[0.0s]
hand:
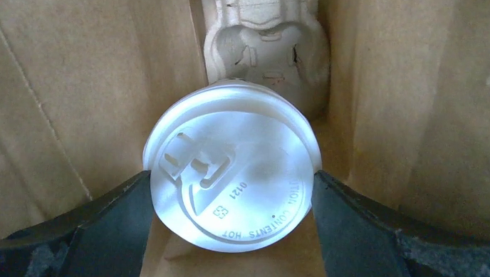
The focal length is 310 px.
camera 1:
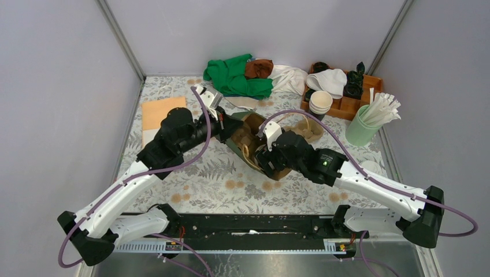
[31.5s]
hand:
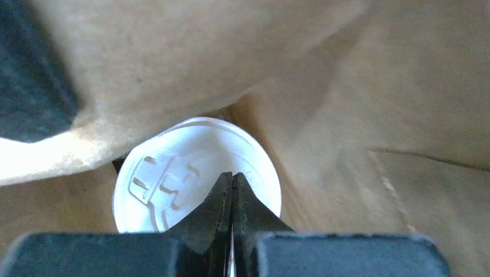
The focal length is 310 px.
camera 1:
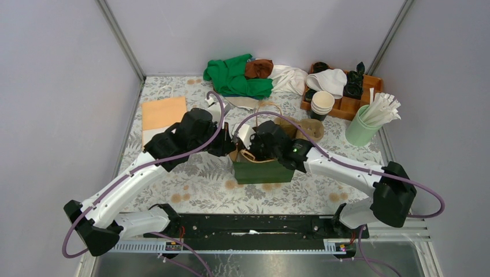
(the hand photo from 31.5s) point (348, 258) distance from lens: 32 millimetres
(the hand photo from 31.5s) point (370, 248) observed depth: 33 millimetres
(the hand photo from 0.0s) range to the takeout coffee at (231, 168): 139 millimetres
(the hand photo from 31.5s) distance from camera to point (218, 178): 132 millimetres
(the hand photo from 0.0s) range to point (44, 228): 78 millimetres
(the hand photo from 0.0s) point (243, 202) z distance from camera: 144 millimetres
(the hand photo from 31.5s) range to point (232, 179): 131 millimetres
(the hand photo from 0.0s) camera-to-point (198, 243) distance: 148 millimetres
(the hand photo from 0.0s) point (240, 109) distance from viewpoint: 127 millimetres
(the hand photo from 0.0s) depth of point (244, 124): 130 millimetres
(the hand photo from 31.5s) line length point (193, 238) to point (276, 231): 21 millimetres
